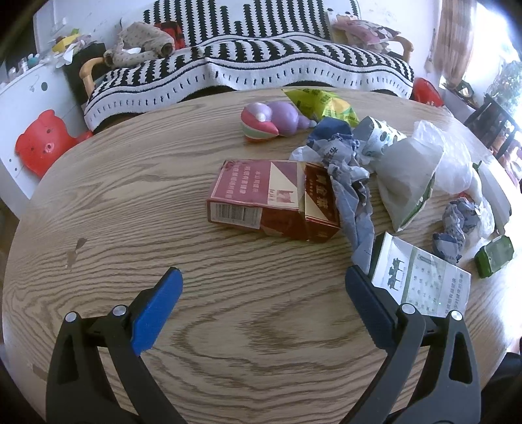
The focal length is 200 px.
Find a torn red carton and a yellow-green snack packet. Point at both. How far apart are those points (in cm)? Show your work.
Torn red carton: at (274, 198), depth ≈ 13.3 cm
Yellow-green snack packet: at (316, 103), depth ≈ 20.7 cm
Difference across the image ≈ 13.1 cm
Depth difference = 20.7 - 13.3 = 7.4 cm
Distance = √(difference across the image² + depth difference²) = √(13.1² + 7.4²) = 15.0 cm
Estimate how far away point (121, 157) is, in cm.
22.9
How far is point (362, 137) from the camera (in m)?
0.152
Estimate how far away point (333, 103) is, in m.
0.204
